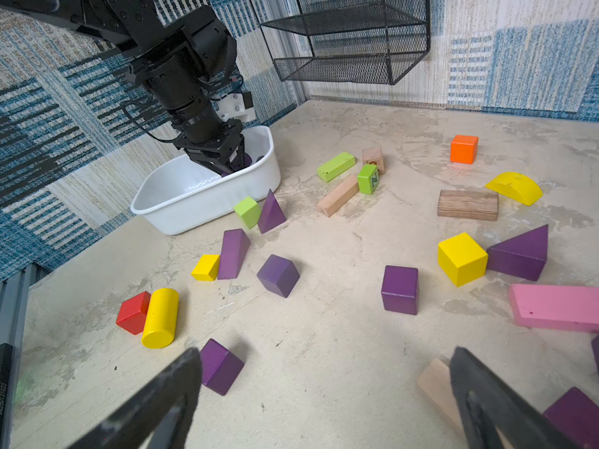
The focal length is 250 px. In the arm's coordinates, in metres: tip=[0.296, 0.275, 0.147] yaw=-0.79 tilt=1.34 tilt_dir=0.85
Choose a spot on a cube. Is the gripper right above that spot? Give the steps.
Cube: at (220, 365)
Where the gripper would land: (376, 448)
Gap right in the picture ≈ -0.125 m
Gap up in the picture ≈ 0.052 m
Picture right, in the arm's axes = (cos(yaw), sin(yaw)) = (cos(-0.79), sin(-0.79)) = (0.704, -0.710)
Picture up, in the arm's axes = (-sin(yaw), cos(yaw)) = (0.710, 0.704)
Move = gap right × picture right + gap up × picture up = -0.125 × (0.704, -0.710) + 0.052 × (0.710, 0.704) = (-0.051, 0.125) m
Goal = tip + move = (0.296, 0.275) + (-0.051, 0.125) = (0.245, 0.400) m
Length of the move = √((-0.051)² + 0.125²) = 0.135 m
Lined up (within 0.02 m)? 0.135 ≥ 0.02, so no
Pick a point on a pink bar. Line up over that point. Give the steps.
Pink bar: at (564, 307)
Where the gripper would land: (376, 448)
Gap right in the picture ≈ 0.155 m
Gap up in the picture ≈ 0.070 m
Picture right, in the arm's axes = (cos(yaw), sin(yaw)) = (cos(-0.79), sin(-0.79)) = (0.704, -0.710)
Picture up, in the arm's axes = (-sin(yaw), cos(yaw)) = (0.710, 0.704)
Move = gap right × picture right + gap up × picture up = 0.155 × (0.704, -0.710) + 0.070 × (0.710, 0.704) = (0.159, -0.061) m
Goal = tip + move = (0.296, 0.275) + (0.159, -0.061) = (0.455, 0.214) m
Length of the move = √(0.159² + (-0.061)²) = 0.170 m
Lined up to begin with (within 0.02 m)? 0.170 ≥ 0.02, so no
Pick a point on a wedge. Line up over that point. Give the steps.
Wedge: at (233, 253)
Where the gripper would land: (376, 448)
Gap right in the picture ≈ -0.161 m
Gap up in the picture ≈ 0.191 m
Picture right, in the arm's axes = (cos(yaw), sin(yaw)) = (cos(-0.79), sin(-0.79)) = (0.704, -0.710)
Picture up, in the arm's axes = (-sin(yaw), cos(yaw)) = (0.710, 0.704)
Move = gap right × picture right + gap up × picture up = -0.161 × (0.704, -0.710) + 0.191 × (0.710, 0.704) = (0.022, 0.249) m
Goal = tip + move = (0.296, 0.275) + (0.022, 0.249) = (0.318, 0.524) m
Length of the move = √(0.022² + 0.249²) = 0.250 m
Lined up to begin with (within 0.02 m)? 0.250 ≥ 0.02, so no
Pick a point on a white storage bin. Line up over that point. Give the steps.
White storage bin: at (204, 217)
Where the gripper would land: (376, 448)
Gap right in the picture ≈ -0.240 m
Gap up in the picture ≈ 0.277 m
Picture right, in the arm's axes = (cos(yaw), sin(yaw)) = (cos(-0.79), sin(-0.79)) = (0.704, -0.710)
Picture up, in the arm's axes = (-sin(yaw), cos(yaw)) = (0.710, 0.704)
Move = gap right × picture right + gap up × picture up = -0.240 × (0.704, -0.710) + 0.277 × (0.710, 0.704) = (0.028, 0.365) m
Goal = tip + move = (0.296, 0.275) + (0.028, 0.365) = (0.324, 0.640) m
Length of the move = √(0.028² + 0.365²) = 0.366 m
Lined up to begin with (within 0.02 m)? 0.366 ≥ 0.02, so no
